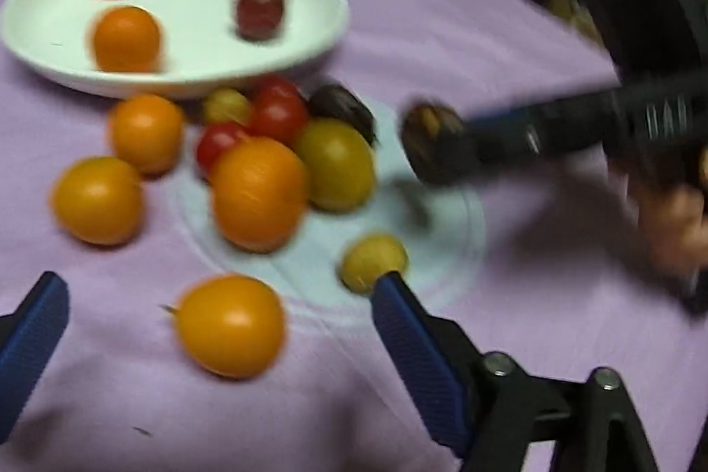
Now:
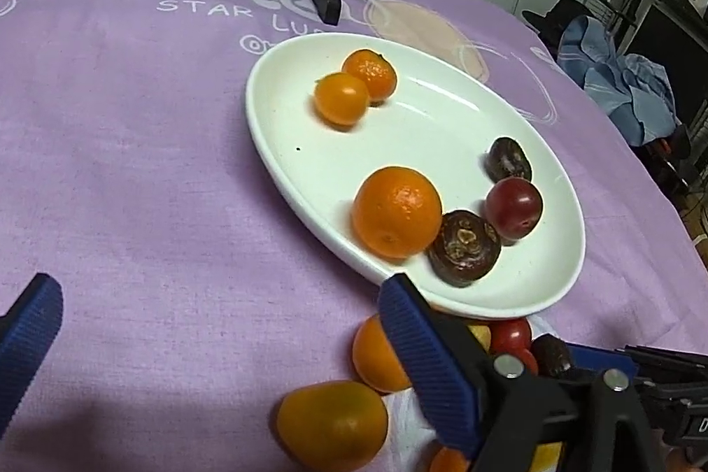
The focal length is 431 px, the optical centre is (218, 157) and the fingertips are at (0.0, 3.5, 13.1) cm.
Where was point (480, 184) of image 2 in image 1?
[230, 14]
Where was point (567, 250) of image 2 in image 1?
[328, 22]
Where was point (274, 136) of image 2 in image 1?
[33, 44]
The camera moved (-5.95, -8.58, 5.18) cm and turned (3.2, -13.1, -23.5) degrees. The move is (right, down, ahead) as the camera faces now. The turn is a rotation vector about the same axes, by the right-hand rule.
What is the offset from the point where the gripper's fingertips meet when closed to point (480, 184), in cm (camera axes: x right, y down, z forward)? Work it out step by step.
Match in image 1: (230, 14)
Lens distortion: too large to triangulate
Depth by eye ~ 26.9 cm
Right of the camera ~ 18.8 cm
Down from the camera ~ 1.9 cm
From the fingertips = (right, down, depth) - fingertips = (18.8, 1.9, 26.9) - (0.0, 3.5, 13.1) = (18.8, -1.6, 13.8) cm
Between the fingers? no
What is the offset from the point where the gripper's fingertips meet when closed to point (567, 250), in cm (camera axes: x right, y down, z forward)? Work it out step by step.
Match in image 1: (328, 22)
Lens distortion: too large to triangulate
Depth by eye ~ 20.5 cm
Right of the camera ~ 22.4 cm
Down from the camera ~ 6.0 cm
From the fingertips = (right, down, depth) - fingertips = (22.4, 6.0, 20.5) - (0.0, 3.5, 13.1) = (22.4, 2.5, 7.4) cm
Between the fingers? no
